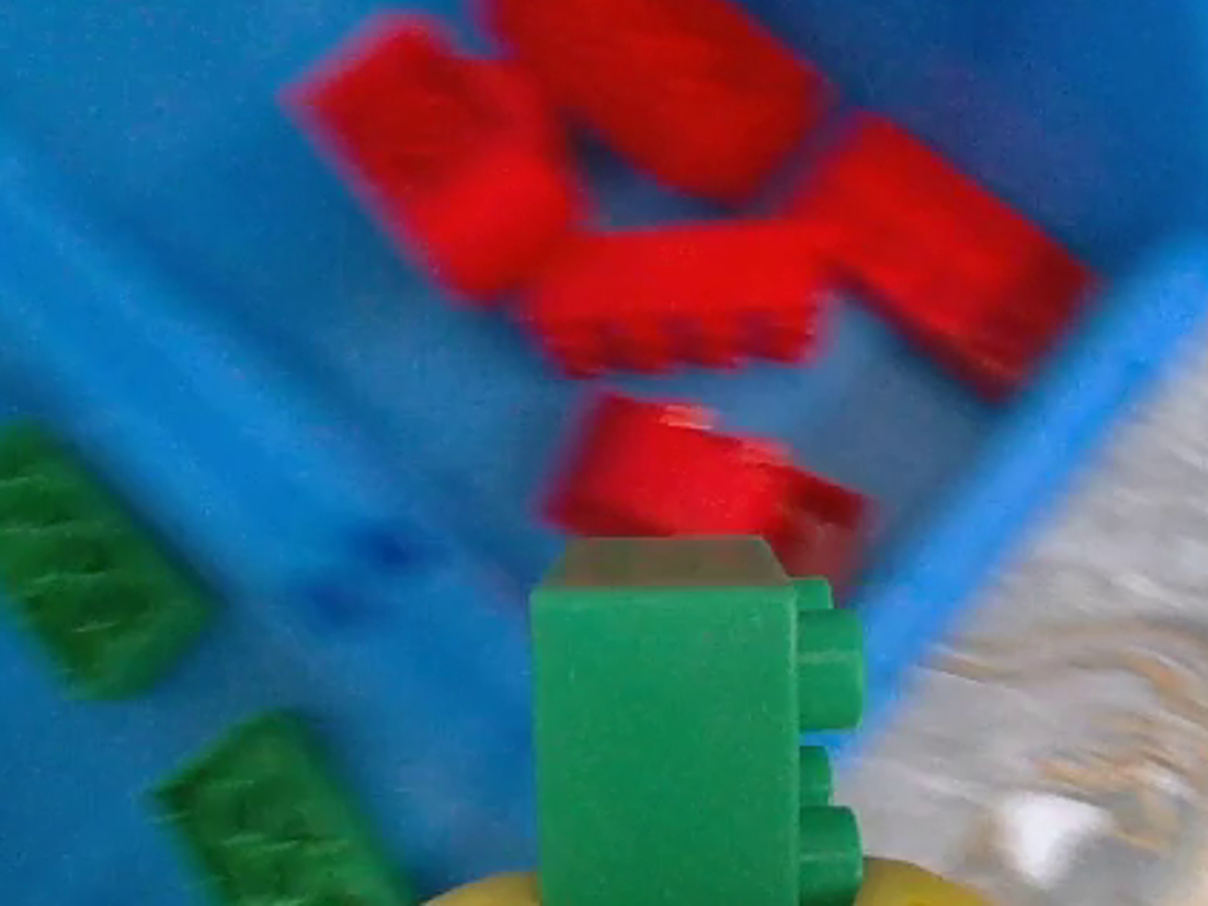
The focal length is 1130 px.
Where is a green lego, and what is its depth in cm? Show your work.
Pixel: (49, 544)
Edges: (14, 619), (123, 510)
Apparent size = √((123 - 14)² + (619 - 510)²) = 154 px
Real size ≈ 3.4 cm
Depth = focal length × real size / apparent size = 1130 × 3.4 / 154 = 24.9 cm
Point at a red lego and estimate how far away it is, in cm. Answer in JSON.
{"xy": [635, 44], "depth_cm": 24.3}
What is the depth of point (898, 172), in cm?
24.5
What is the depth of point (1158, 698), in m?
0.24
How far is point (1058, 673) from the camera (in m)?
0.24
